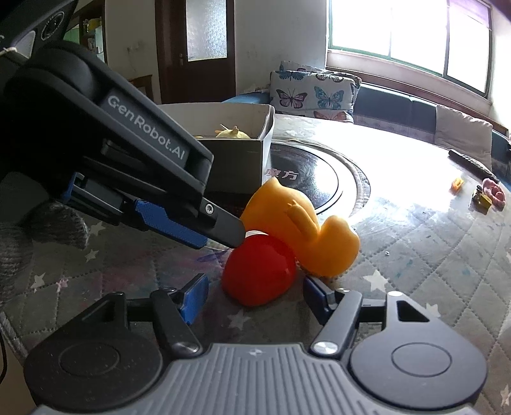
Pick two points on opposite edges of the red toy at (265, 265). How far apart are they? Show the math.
True span: about 5.4 cm
Opposite edges: (231, 297), (287, 245)
Span in the image = sqrt((287 - 231)^2 + (297 - 245)^2) = 76 px
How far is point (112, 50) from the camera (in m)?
1.78
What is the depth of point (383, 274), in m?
0.18
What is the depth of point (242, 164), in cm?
25.4
